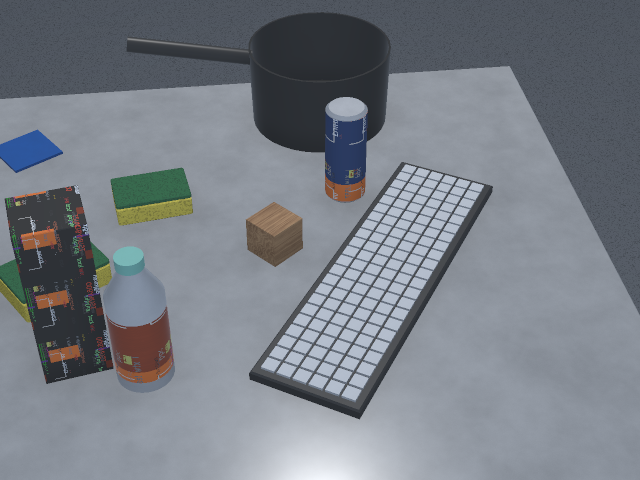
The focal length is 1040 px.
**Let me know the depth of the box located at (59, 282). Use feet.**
From where the picture was taken, the box located at (59, 282) is about 3.4 feet away.

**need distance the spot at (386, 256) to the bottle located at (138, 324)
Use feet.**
In the real scene, the spot at (386, 256) and the bottle located at (138, 324) are separated by 1.1 feet, point to point.

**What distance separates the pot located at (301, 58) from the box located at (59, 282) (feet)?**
The distance from the pot located at (301, 58) to the box located at (59, 282) is 2.2 feet.

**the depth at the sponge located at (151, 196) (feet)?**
From the lens, the sponge located at (151, 196) is about 4.3 feet away.

